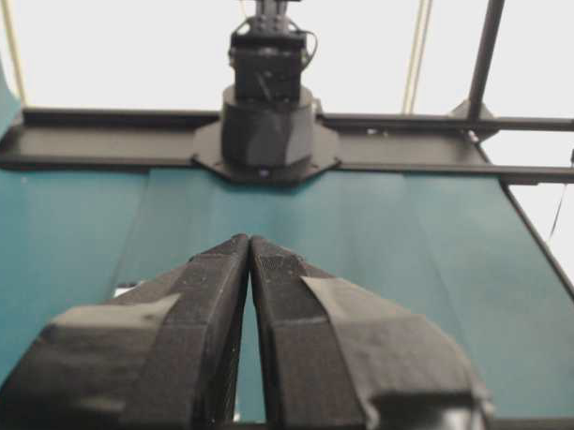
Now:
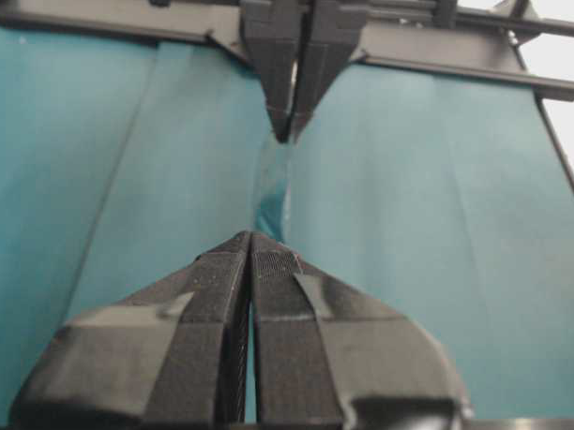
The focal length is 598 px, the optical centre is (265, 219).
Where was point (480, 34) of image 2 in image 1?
[442, 136]
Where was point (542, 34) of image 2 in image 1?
[501, 130]
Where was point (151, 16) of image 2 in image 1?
[141, 149]
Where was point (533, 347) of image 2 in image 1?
[530, 402]
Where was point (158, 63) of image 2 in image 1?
[149, 187]
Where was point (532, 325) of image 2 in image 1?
[526, 382]
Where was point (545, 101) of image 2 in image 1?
[511, 187]
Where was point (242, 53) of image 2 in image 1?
[225, 171]
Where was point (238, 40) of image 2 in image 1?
[221, 160]
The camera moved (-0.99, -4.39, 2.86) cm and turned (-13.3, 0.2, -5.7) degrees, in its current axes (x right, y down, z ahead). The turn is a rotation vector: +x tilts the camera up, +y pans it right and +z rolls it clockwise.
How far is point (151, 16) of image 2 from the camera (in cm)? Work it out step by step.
Match in image 1: (141, 149)
Lens distortion: small
With the camera's turn undone = (141, 149) rotated by (13.3, -0.2, 5.7) degrees = (147, -11)
Shift in y = -11 − 16 = -27 px
Pixels from centre = -11 − 219 = -230 px
Depth = (focal length × move down − pixels from centre × move ahead) / shift = (598 × (-4.39) − (-230) × 2.86) / (-27) = (-2625.22 − (-657.8)) / (-27) = -1967.42 / (-27) = 72.9 cm
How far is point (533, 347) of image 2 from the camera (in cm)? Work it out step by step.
Match in image 1: (530, 402)
Lens distortion: small
With the camera's turn undone = (530, 402) rotated by (13.3, -0.2, 5.7) degrees = (503, 282)
Shift in y = 282 − 347 = -65 px
Pixels from centre = 282 − 219 = 63 px
Depth = (focal length × move down − pixels from centre × move ahead) / shift = (598 × (-4.39) − 63 × 2.86) / (-65) = (-2625.22 − 180.18) / (-65) = -2805.4 / (-65) = 43.2 cm
